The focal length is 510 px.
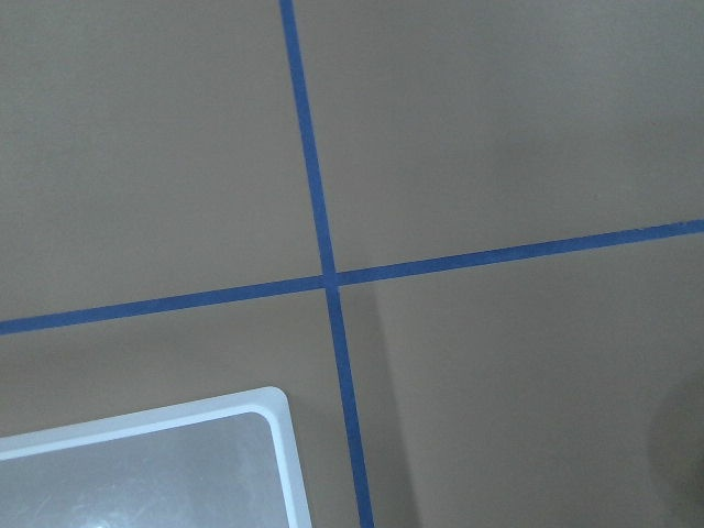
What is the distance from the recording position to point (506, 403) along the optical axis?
399 millimetres

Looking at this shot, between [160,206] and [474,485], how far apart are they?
1.068 ft

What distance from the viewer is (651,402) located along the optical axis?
0.403 m

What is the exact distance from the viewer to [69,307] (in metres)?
0.391

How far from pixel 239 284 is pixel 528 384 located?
0.238 metres

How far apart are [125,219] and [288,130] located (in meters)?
0.144

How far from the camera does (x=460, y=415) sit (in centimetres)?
39.7

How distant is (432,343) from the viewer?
398mm

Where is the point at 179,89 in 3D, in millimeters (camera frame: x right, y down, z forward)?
(-136, -140, 404)

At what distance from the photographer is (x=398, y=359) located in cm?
39.7

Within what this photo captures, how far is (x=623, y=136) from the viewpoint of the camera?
0.414 meters

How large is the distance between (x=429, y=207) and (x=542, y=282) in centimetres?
10.7

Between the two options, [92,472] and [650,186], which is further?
[650,186]

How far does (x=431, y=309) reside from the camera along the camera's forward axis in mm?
400

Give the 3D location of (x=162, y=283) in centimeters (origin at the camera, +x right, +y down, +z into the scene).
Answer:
(-14.6, 1.2, 39.3)

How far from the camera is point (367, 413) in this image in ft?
1.287

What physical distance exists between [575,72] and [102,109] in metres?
0.380

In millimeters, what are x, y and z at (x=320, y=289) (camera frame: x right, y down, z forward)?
(-25, 18, 394)

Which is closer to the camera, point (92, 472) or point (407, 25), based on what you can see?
point (92, 472)

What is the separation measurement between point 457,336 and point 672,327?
0.568ft
